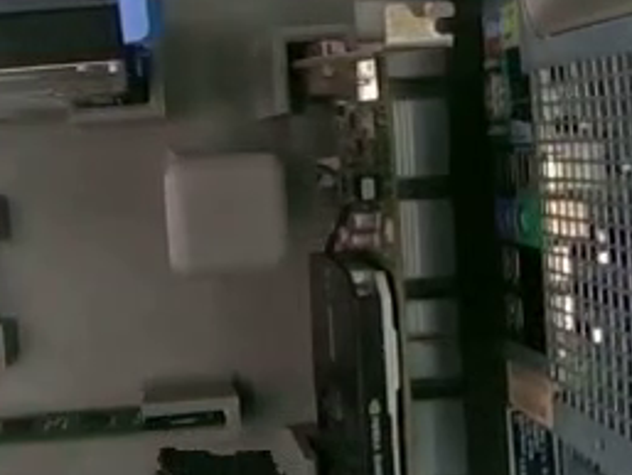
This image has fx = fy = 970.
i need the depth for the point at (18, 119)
356 millimeters
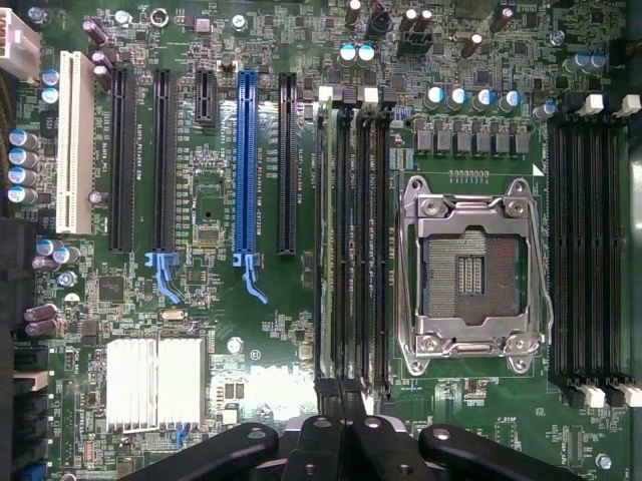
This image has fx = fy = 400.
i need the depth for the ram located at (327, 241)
202 millimeters
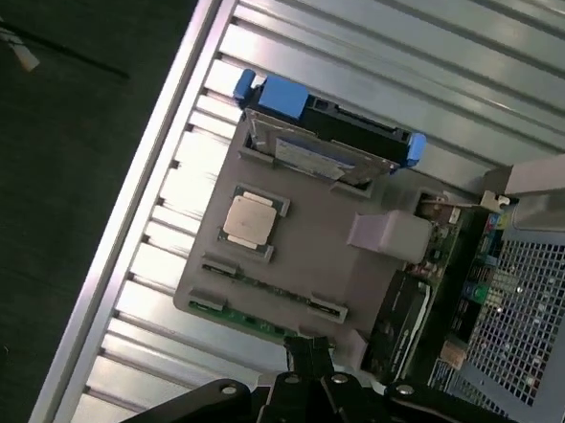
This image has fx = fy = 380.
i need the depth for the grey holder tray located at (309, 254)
372 millimeters
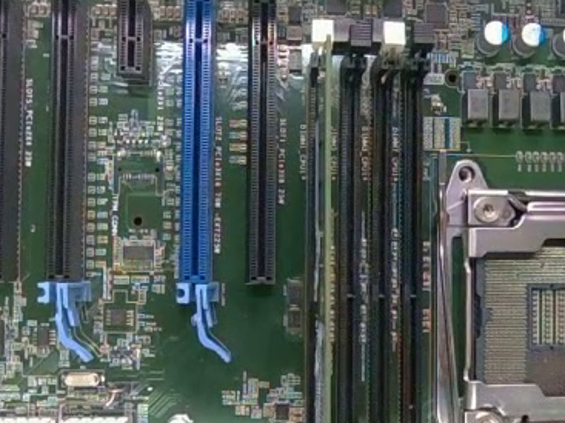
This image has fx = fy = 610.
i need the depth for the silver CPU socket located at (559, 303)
194 millimeters
